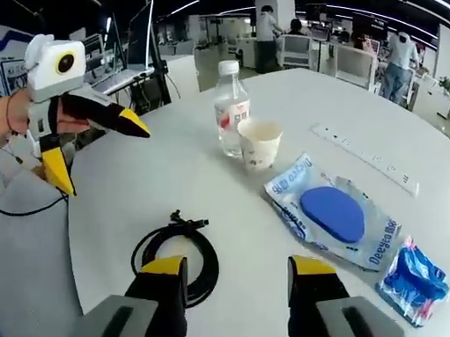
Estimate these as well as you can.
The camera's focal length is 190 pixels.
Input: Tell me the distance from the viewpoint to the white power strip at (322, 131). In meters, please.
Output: 0.395 meters
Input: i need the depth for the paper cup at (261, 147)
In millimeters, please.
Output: 253 millimeters
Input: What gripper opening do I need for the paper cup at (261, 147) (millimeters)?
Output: 58 millimeters
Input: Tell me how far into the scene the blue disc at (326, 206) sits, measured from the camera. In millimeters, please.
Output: 236 millimeters
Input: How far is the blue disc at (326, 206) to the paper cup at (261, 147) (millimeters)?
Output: 124 millimeters
